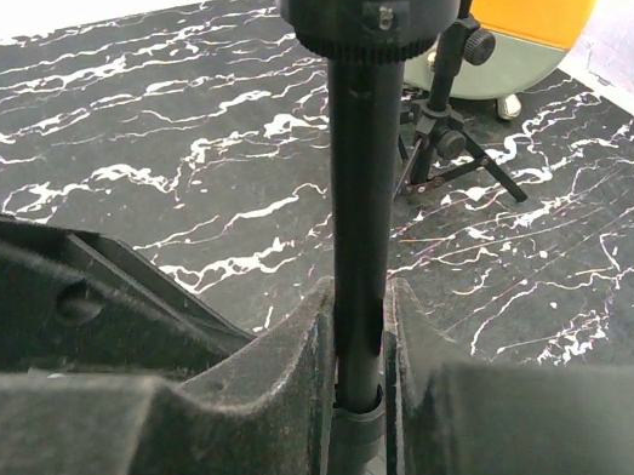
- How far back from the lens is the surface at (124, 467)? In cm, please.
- around 3.4cm
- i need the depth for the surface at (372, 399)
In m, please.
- around 0.134m
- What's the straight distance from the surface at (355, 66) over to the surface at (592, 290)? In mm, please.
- around 366mm
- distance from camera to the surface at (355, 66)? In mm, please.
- around 75mm
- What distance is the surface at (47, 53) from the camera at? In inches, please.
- around 21.8in
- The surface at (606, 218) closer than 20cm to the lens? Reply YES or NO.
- NO
